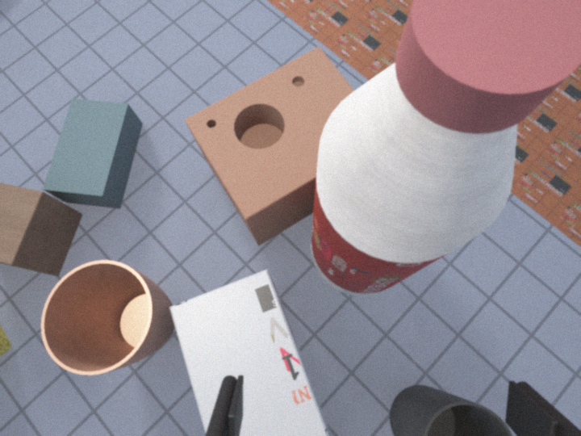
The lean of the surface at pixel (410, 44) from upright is 0 degrees.
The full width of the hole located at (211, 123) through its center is 5mm.
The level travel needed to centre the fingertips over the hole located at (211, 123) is 143mm.
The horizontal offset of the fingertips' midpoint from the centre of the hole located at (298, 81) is 151mm.
